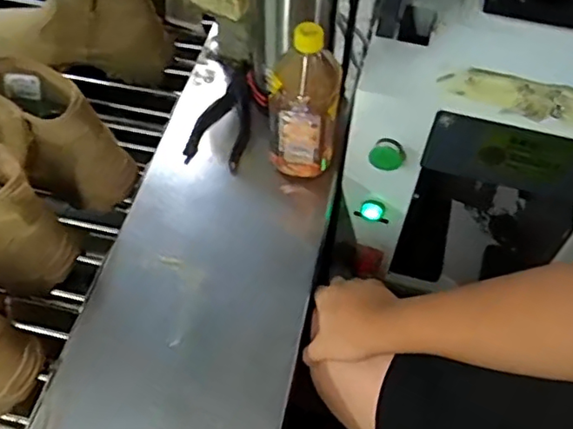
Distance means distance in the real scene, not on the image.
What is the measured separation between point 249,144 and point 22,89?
304mm

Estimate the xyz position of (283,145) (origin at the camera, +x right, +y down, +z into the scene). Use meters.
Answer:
(-0.004, -0.083, 0.703)

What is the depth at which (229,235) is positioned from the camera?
73.2cm

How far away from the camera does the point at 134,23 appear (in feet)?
2.711

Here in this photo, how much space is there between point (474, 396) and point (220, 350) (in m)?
0.269

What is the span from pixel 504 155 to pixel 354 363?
284 millimetres

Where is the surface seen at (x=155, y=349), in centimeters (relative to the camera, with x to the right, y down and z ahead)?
(-14.2, 14.6, 64.6)

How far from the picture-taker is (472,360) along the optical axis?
0.546m

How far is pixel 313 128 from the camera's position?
0.669m

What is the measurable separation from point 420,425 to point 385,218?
312mm

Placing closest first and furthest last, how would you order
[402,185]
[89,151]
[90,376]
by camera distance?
1. [90,376]
2. [89,151]
3. [402,185]

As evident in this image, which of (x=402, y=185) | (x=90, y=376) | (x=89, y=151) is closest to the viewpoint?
(x=90, y=376)

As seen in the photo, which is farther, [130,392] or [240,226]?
[240,226]

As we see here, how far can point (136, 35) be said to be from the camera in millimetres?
840

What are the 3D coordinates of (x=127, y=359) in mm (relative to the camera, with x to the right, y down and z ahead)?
(-170, 155, 637)

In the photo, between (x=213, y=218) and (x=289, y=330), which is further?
(x=213, y=218)

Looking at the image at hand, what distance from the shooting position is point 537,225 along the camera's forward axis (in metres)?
0.999

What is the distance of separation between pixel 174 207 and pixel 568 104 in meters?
0.475

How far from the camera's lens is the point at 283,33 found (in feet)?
2.310

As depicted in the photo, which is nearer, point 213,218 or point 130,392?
point 130,392

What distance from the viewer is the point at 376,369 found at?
61.0 cm

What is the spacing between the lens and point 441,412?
590 mm

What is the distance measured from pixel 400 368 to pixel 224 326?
199 mm
